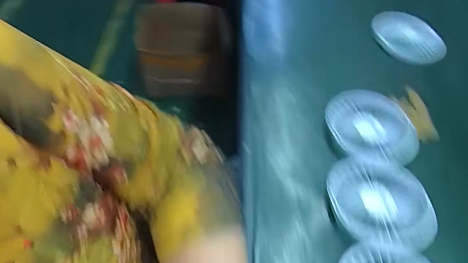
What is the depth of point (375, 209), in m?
0.28
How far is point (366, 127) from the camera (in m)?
0.33
